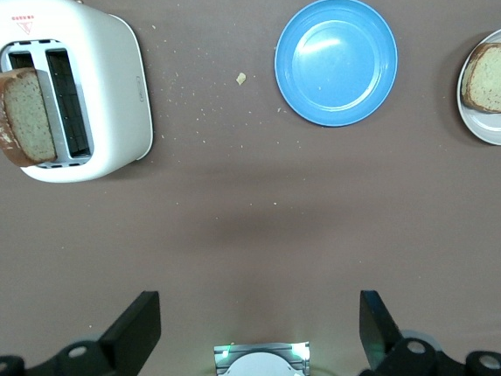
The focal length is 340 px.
<question>Which of the toaster at <82, 50> or the bread slice at <26, 137> would a wiper moving upward from the image's bottom border reach sooner?</question>
<answer>the bread slice</answer>
<question>When laying out callouts, which side of the toaster at <82, 50>, right or left, is farther from the gripper?</question>
<answer>left</answer>
<question>Trimming the image from the bottom edge upward, which of the bread slice at <26, 137> or the toaster at <82, 50> stays visible longer?</question>
<answer>the toaster</answer>
<question>Suppose a camera move to centre the toaster at <82, 50> is too small. Which side of centre will the toaster at <82, 50> still be on, right or left?</question>
<answer>left</answer>
<question>To spot the bread slice at <26, 137> near the beginning of an edge-to-edge sweep of the photo, should the sweep begin at the left or right edge?</question>
<answer>left</answer>
